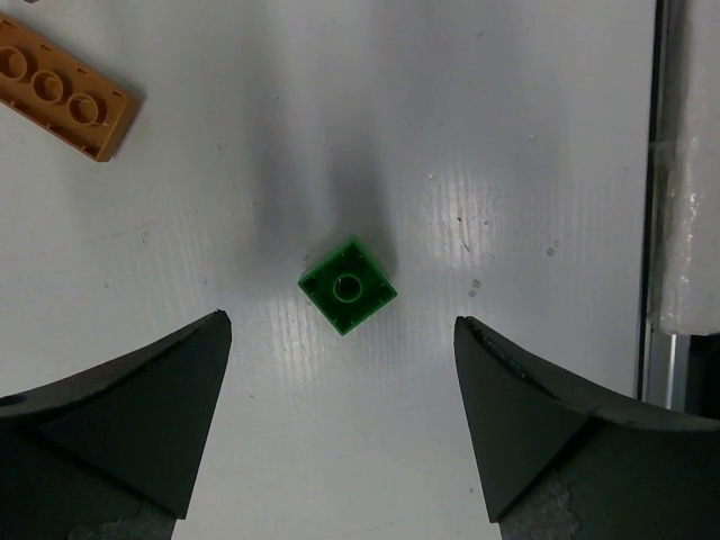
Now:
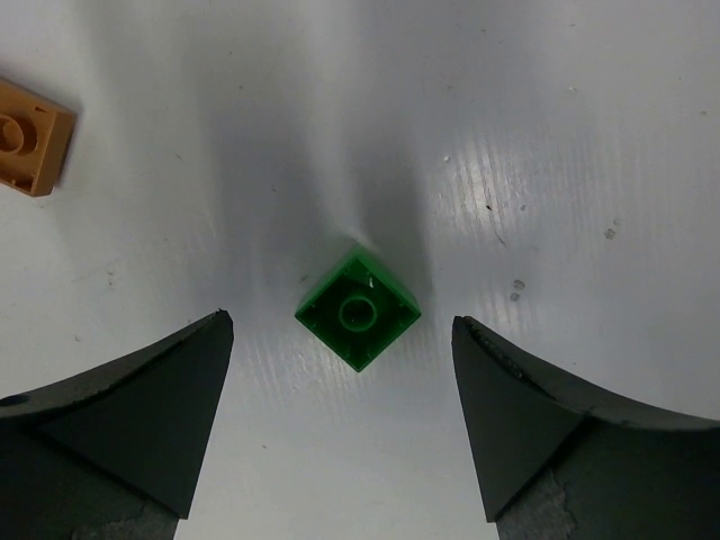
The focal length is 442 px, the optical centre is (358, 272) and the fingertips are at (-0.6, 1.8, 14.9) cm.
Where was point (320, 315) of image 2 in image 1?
[318, 286]
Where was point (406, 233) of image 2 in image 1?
[392, 231]
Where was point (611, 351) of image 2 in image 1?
[544, 346]
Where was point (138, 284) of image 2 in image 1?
[168, 245]
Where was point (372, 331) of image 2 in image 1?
[357, 303]
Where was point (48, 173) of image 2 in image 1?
[111, 145]
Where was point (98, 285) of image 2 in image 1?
[133, 241]
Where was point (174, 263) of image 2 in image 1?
[202, 232]
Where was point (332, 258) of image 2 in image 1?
[331, 242]
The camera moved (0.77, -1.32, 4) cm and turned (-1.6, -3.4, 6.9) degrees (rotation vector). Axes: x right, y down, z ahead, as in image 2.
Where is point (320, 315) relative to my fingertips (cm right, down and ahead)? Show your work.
Same point in image 1: (318, 286)
Lens distortion: small
Corrected for the turn = (318, 286) rotated by (1.6, 3.4, -6.9) degrees = (346, 277)
Shift in y = 277 - 315 = -38 px
Pixels from centre = 277 - 272 = 5 px
Depth = (focal length · move down - pixels from centre · move ahead) / shift = (442 · (-1.32) - 5 · 4) / (-38) = (-583.44 - 20) / (-38) = -603.44 / (-38) = 15.9 cm
Right of the camera = (x - centre x) · depth / focal length = (320 - 358) · 15.9 / 442 = -1.4 cm
Down from the camera = (y - centre y) · depth / focal length = (315 - 272) · 15.9 / 442 = 1.5 cm
From the fingertips = (right, down, depth) - fingertips = (-1.4, 1.5, 15.9) - (-0.6, 1.8, 14.9) = (-0.8, -0.3, 1.0) cm
Between the fingers? maybe
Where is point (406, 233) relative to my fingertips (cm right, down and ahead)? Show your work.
Same point in image 1: (392, 231)
Lens distortion: small
Corrected for the turn = (392, 231) rotated by (1.6, 3.4, -6.9) degrees = (413, 213)
Shift in y = 213 - 233 = -20 px
Pixels from centre = 213 - 272 = -59 px
Depth = (focal length · move down - pixels from centre · move ahead) / shift = (442 · (-1.32) - (-59) · 4) / (-20) = (-583.44 - (-236)) / (-20) = -347.44 / (-20) = 17.4 cm
Right of the camera = (x - centre x) · depth / focal length = (406 - 358) · 17.4 / 442 = 1.9 cm
Down from the camera = (y - centre y) · depth / focal length = (233 - 272) · 17.4 / 442 = -1.5 cm
From the fingertips = (right, down, depth) - fingertips = (1.9, -1.5, 17.4) - (-0.6, 1.8, 14.9) = (2.5, -3.3, 2.5) cm
Between the fingers? no
